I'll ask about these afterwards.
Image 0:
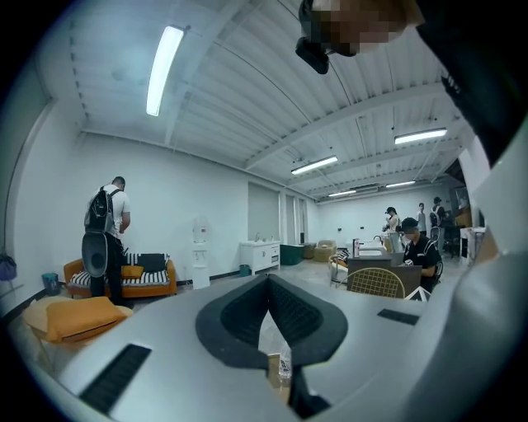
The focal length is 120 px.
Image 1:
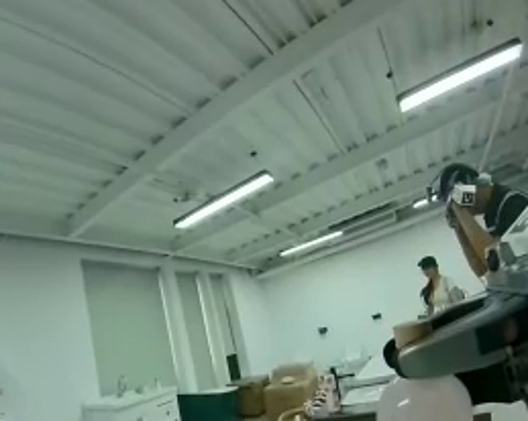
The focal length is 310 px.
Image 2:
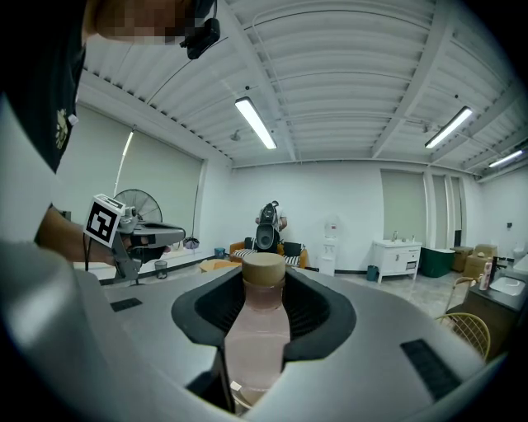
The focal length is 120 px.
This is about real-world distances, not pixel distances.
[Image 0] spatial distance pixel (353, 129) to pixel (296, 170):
1.54 m
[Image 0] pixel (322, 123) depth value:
1.71 m
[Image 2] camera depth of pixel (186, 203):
2.71 m
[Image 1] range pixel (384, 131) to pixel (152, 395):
3.78 m
